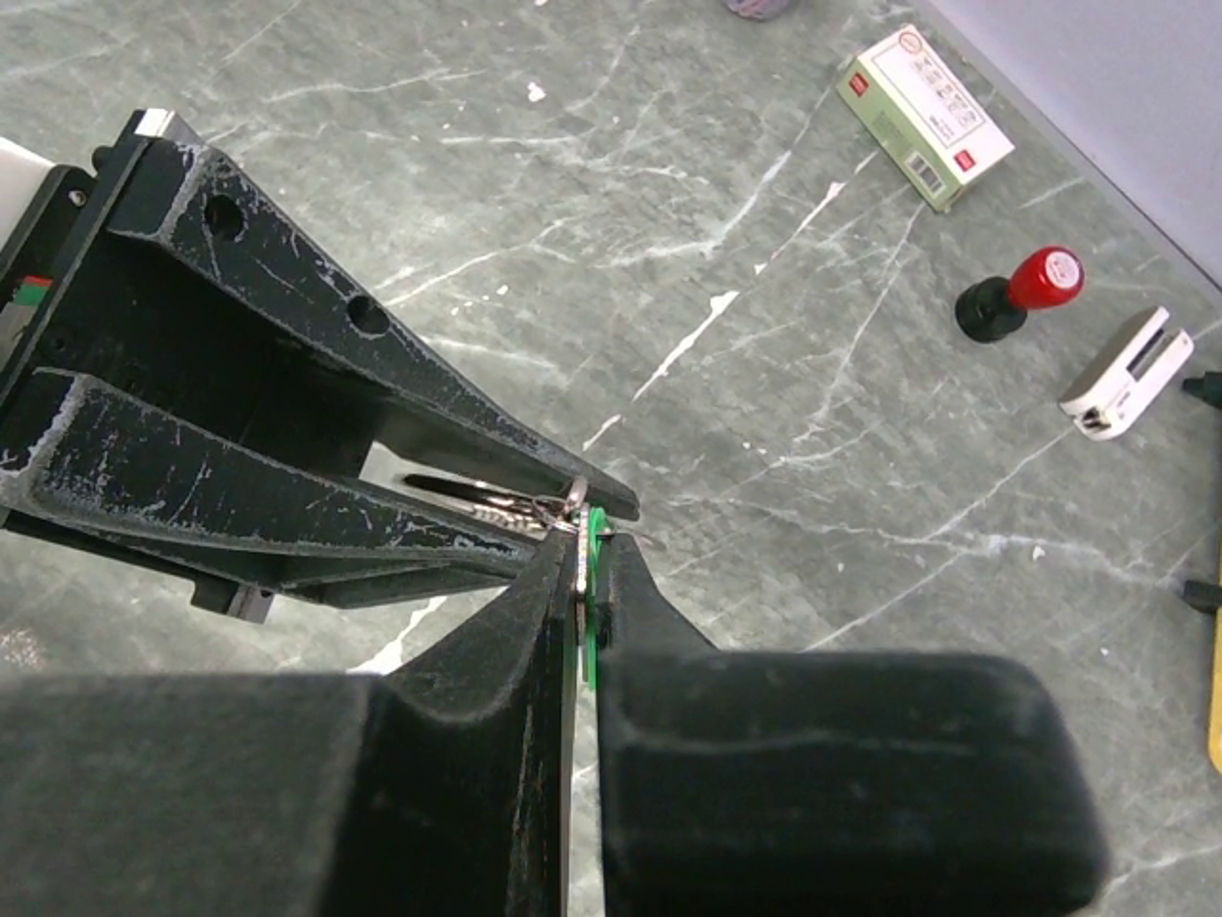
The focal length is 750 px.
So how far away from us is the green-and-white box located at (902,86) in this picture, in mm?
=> approximately 488 mm
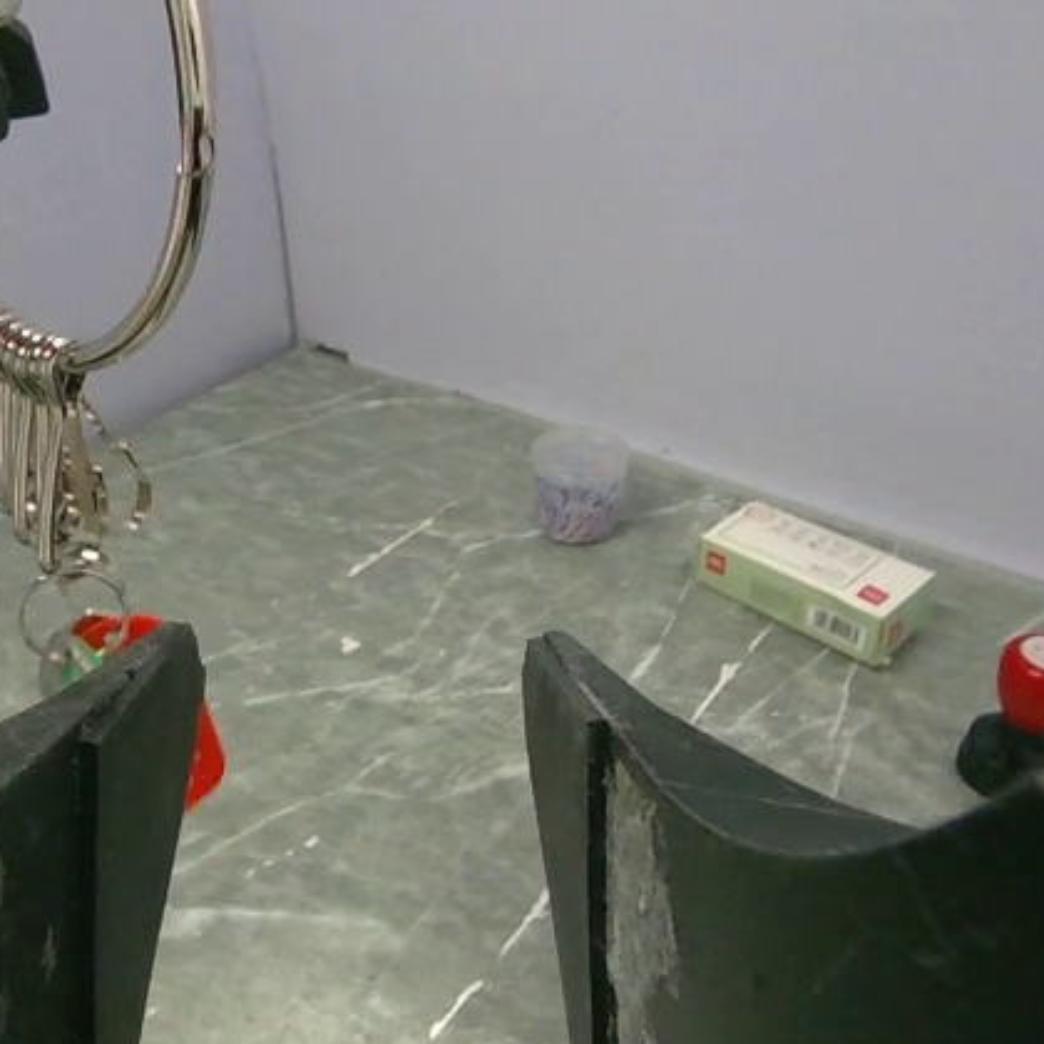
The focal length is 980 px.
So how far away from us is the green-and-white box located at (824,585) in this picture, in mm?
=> approximately 514 mm
